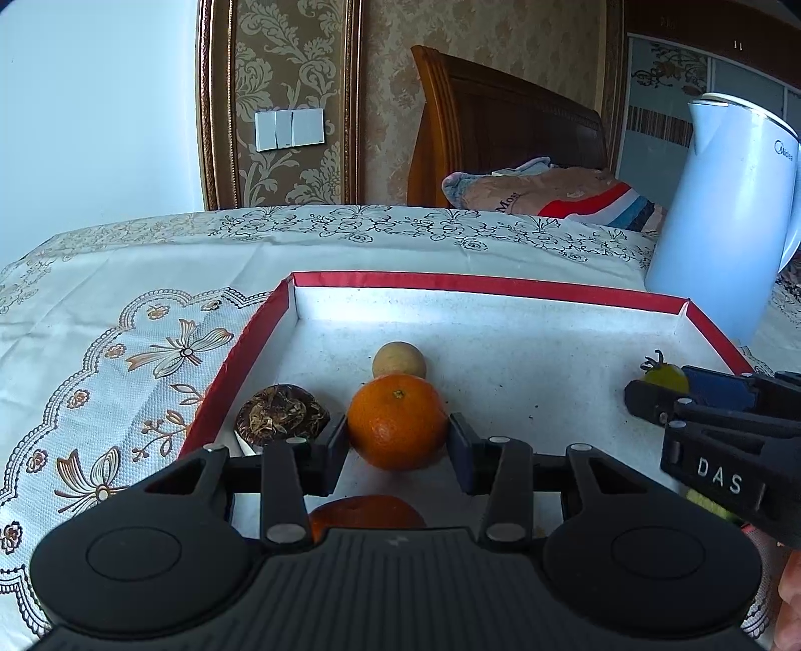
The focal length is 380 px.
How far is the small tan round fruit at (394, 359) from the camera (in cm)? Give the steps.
Actual size ~ 2.6 cm
Edge pixels: (373, 359), (424, 360)
Size in pixels = sqrt((424 - 373)**2 + (360 - 359)**2) = 51 px
Depth = focal length * actual size / size in pixels = 380 * 2.6 / 51 = 19.4 cm
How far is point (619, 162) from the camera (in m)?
2.707
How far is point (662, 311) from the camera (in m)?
0.245
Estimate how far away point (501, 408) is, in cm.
19.0
